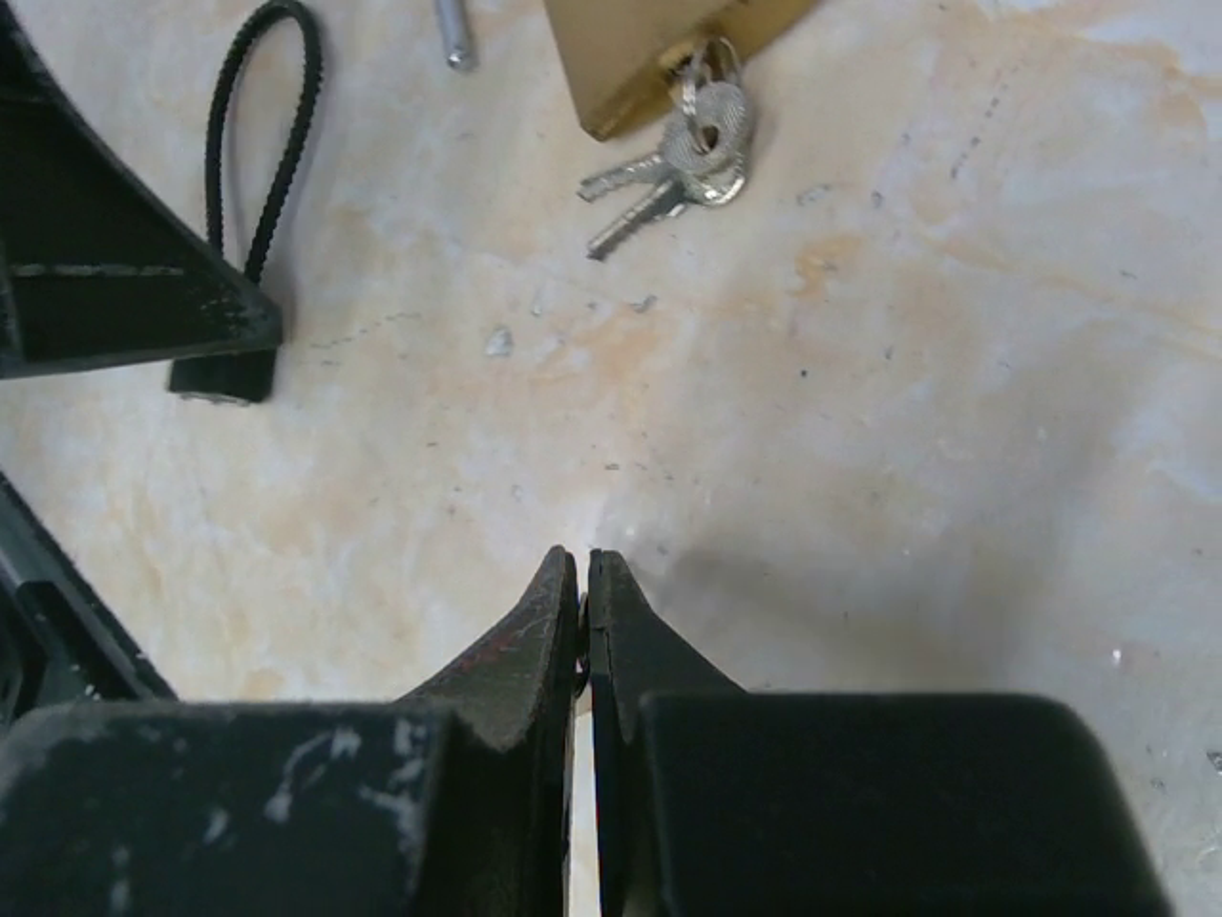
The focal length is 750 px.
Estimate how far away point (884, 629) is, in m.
0.138
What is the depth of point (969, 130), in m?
0.135
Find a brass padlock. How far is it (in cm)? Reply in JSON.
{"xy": [625, 48], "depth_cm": 15.8}
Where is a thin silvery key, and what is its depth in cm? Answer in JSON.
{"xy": [701, 161], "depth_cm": 15.4}
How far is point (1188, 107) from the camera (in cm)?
11.8
